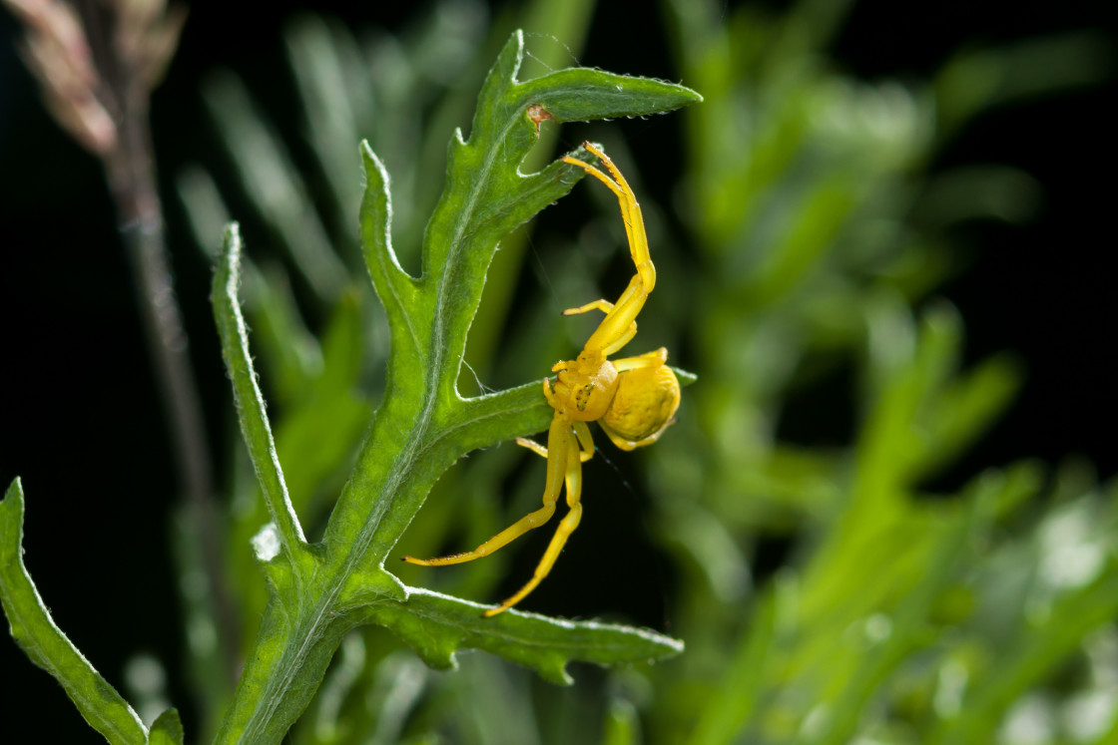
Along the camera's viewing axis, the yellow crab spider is 6.8cm out.
